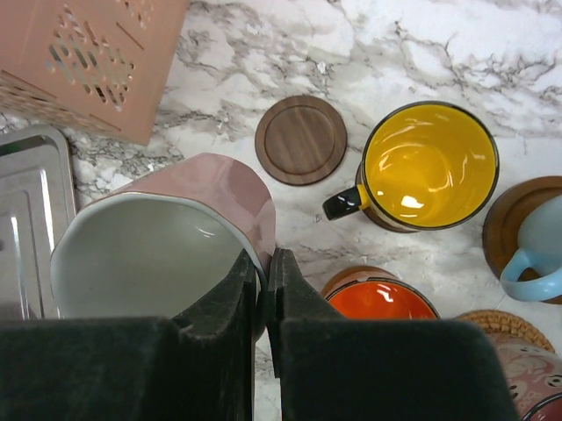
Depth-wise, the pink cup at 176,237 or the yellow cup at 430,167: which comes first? The pink cup.
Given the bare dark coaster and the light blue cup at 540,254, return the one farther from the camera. The bare dark coaster.
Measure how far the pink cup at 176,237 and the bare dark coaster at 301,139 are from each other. 196 millimeters.
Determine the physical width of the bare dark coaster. 90 millimeters.
